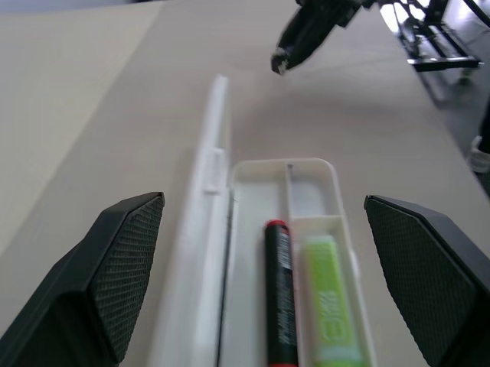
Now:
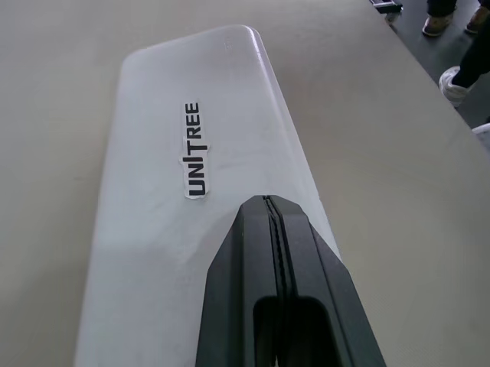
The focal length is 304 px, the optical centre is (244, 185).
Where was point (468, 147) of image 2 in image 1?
out of view
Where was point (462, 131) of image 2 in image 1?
out of view
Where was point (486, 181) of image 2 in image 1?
out of view
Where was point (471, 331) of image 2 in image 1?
out of view
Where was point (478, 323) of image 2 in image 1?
out of view
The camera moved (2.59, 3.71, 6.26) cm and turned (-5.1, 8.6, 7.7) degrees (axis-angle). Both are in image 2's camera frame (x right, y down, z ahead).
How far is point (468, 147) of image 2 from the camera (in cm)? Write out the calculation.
Match in image 1: out of view, so can't triangulate
Depth ≈ 15.9 cm
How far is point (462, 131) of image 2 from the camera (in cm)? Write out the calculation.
Match in image 1: out of view, so can't triangulate
Depth ≈ 16.6 cm
